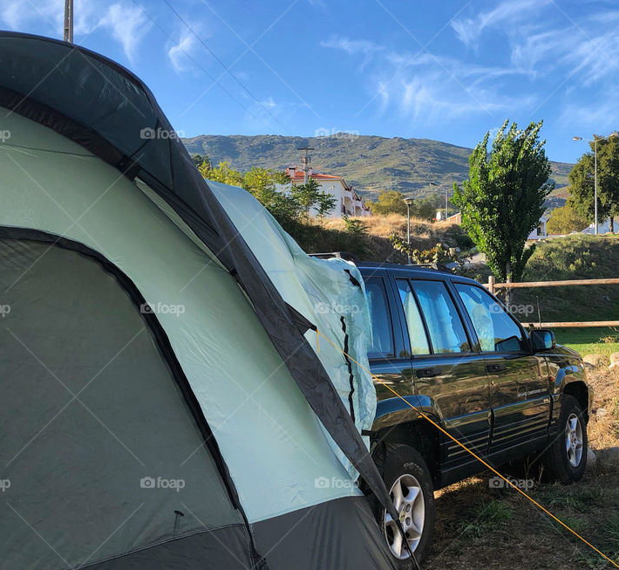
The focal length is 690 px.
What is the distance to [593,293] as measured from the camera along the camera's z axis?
3616 centimetres

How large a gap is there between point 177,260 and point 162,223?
19cm

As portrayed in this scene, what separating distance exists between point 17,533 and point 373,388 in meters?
1.81

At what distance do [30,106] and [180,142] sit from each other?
0.67 meters

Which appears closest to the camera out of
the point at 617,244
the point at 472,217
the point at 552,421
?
the point at 552,421

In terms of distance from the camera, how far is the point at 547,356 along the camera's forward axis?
6231 millimetres

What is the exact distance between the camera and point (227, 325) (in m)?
3.30

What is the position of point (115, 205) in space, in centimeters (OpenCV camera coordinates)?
(-90, -37, 318)

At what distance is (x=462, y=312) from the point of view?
17.4 ft

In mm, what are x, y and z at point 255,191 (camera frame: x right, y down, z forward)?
(-3335, -5823, 42742)

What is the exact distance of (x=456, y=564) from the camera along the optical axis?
4668 millimetres

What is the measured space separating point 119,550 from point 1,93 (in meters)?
2.06

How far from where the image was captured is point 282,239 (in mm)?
3539

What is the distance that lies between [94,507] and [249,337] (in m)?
1.02

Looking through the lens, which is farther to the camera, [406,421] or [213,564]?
[406,421]

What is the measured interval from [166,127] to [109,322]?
39.1 inches

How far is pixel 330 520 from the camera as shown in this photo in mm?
3259

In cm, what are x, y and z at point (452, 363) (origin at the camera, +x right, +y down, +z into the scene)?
(101, 55, 484)

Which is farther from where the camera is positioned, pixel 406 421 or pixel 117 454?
pixel 406 421

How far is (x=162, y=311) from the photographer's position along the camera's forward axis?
3276 millimetres

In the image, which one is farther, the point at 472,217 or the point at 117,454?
the point at 472,217

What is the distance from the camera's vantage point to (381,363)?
4.19 meters

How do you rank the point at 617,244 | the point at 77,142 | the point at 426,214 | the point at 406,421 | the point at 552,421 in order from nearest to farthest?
the point at 77,142 < the point at 406,421 < the point at 552,421 < the point at 617,244 < the point at 426,214
